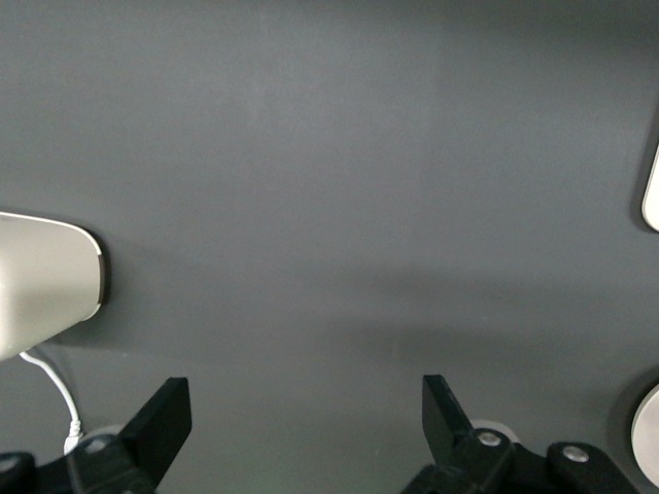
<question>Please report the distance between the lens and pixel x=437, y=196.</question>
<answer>49.4 cm.</answer>
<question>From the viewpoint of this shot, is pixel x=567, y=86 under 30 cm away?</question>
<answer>No.</answer>
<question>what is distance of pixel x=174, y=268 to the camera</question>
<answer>53.7 cm.</answer>
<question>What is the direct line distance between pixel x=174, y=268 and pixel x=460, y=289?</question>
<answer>38.1 cm.</answer>
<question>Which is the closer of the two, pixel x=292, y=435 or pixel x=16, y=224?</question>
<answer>Pixel x=16, y=224.</answer>
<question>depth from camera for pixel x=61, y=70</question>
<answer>49.5 cm.</answer>
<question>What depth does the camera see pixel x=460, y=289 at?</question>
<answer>51.6 cm.</answer>
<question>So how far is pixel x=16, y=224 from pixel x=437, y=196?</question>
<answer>52.0 cm.</answer>
